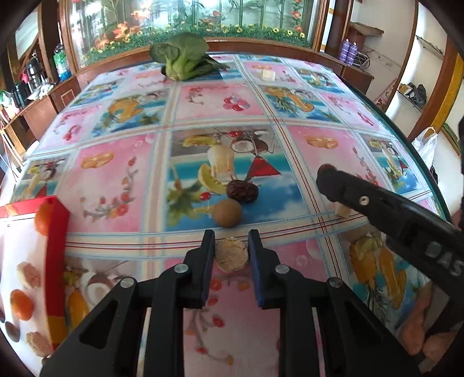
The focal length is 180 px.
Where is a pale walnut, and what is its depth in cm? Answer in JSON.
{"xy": [232, 254], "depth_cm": 11.3}
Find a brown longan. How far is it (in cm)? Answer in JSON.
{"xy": [228, 212], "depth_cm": 12.7}
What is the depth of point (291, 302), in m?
0.056
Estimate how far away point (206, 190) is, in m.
0.157
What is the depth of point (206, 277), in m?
0.078
